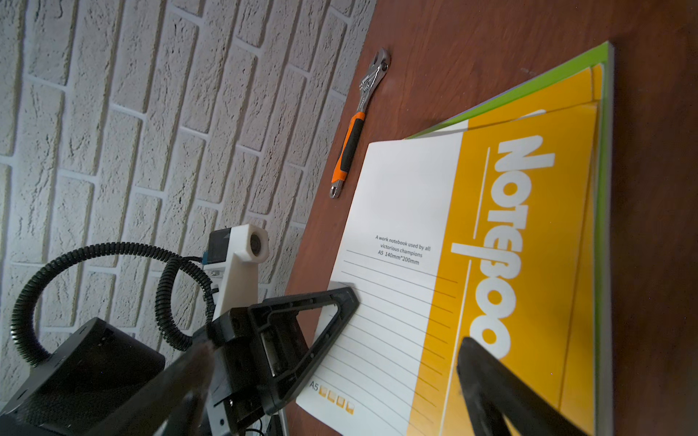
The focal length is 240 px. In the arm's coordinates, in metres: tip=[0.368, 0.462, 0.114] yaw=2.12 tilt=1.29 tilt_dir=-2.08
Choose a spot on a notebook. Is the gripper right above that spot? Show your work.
Notebook: pixel (473, 247)
Going straight down, the gripper lands at: (487, 359)
Error right in the image ~ 0.012 m (measured in the arm's xy plane; from this camera angle, the point appears left of the landing spot)
Error up in the image ~ 0.057 m
Image right, in the arm's axes = (cos(yaw), sin(yaw)) = (cos(2.12), sin(2.12)) = (-0.522, 0.853)
Image up, in the arm's axes = (-sin(yaw), cos(yaw)) = (-0.853, -0.522)
Move = error right * image right + error up * image up = 0.012 * (-0.522, 0.853) + 0.057 * (-0.853, -0.522) = (-0.055, -0.020) m
New position = tip + move = (0.368, 0.462) + (-0.055, -0.020) = (0.313, 0.442) m
Distance to move = sqrt((-0.055)**2 + (-0.020)**2) = 0.059 m
Lined up (within 0.02 m)? 0.059 >= 0.02, so no
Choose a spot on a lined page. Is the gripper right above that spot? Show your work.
Lined page: pixel (357, 394)
Going straight down, the gripper lands at: (487, 359)
Error right in the image ~ -0.094 m
Error up in the image ~ -0.021 m
Image right, in the arm's axes = (cos(yaw), sin(yaw)) = (cos(2.12), sin(2.12)) = (-0.522, 0.853)
Image up, in the arm's axes = (-sin(yaw), cos(yaw)) = (-0.853, -0.522)
Move = error right * image right + error up * image up = -0.094 * (-0.522, 0.853) + (-0.021) * (-0.853, -0.522) = (0.067, -0.069) m
New position = tip + move = (0.368, 0.462) + (0.067, -0.069) = (0.435, 0.393) m
Distance to move = sqrt(0.067**2 + (-0.069)**2) = 0.096 m
Lined up (within 0.02 m)? 0.096 >= 0.02, so no
